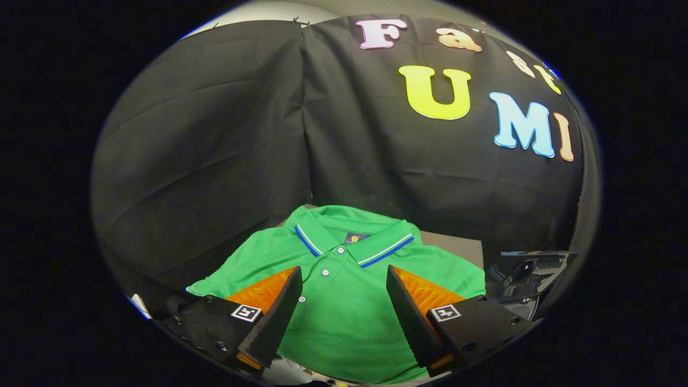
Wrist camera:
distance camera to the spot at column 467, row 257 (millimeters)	221
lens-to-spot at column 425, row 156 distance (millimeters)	692
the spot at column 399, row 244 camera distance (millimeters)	244
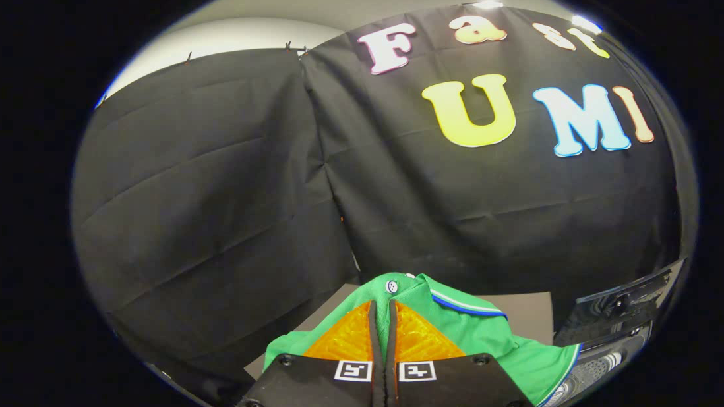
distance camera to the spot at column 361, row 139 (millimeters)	829
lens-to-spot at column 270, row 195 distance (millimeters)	694
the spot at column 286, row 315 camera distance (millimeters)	652
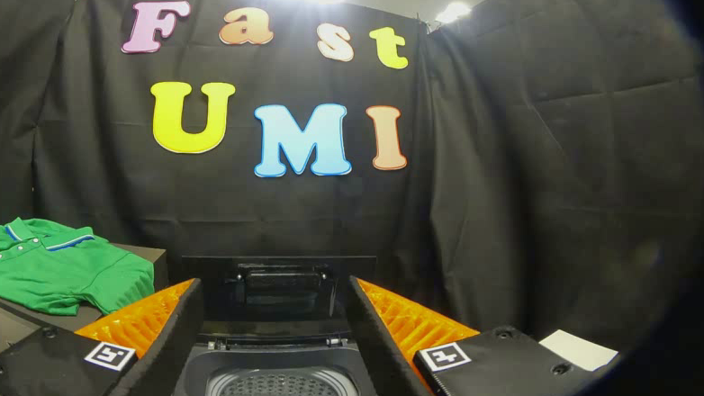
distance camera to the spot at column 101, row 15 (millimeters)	658
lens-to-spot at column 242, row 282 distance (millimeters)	468
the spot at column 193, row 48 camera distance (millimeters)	903
